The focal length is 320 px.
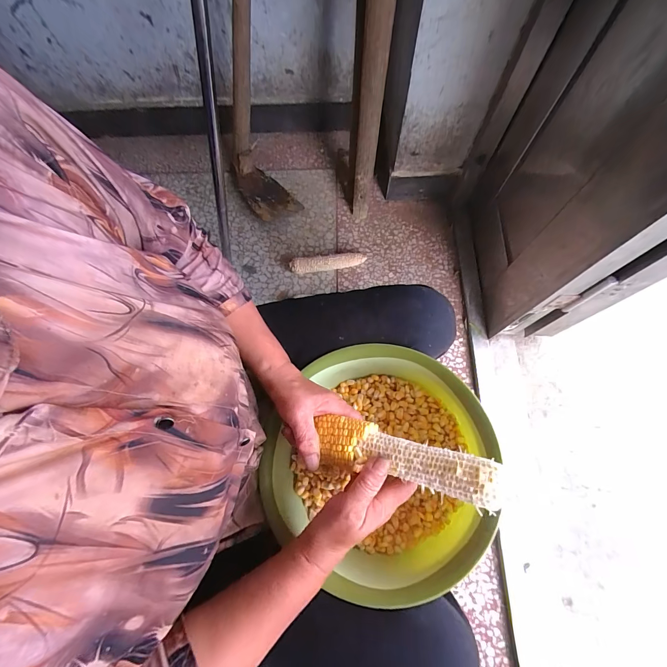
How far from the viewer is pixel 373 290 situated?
45.0cm

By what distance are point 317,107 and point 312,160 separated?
0.527 ft

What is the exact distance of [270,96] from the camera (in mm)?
1019

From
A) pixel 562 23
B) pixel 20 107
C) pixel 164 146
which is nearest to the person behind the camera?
pixel 20 107

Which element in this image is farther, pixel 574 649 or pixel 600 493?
pixel 600 493

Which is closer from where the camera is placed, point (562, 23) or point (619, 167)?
point (562, 23)

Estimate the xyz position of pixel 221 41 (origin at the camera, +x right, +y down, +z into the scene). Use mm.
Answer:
(-301, -782, 866)

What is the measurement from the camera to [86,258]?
0.20 m

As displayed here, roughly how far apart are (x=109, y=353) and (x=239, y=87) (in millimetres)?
825

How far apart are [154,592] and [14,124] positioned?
0.30 m

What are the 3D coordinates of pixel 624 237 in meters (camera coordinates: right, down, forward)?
(0.395, -0.131, 0.438)

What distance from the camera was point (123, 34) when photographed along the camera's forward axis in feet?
2.78

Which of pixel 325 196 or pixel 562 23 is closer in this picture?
pixel 562 23

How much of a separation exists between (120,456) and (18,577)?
2.55 inches

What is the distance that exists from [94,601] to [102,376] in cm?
12.8

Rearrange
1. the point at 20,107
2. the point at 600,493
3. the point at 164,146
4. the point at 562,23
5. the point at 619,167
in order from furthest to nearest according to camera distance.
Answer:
the point at 164,146
the point at 619,167
the point at 600,493
the point at 562,23
the point at 20,107

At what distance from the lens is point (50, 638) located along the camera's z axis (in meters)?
0.17

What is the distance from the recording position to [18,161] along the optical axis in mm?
181

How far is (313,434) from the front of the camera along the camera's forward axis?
0.34 metres

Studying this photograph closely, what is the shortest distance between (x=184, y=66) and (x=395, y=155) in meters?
0.65

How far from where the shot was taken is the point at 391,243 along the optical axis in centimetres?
96.0

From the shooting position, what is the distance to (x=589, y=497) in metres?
0.74

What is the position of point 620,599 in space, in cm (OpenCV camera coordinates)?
(60.6, 56.1, 68.1)
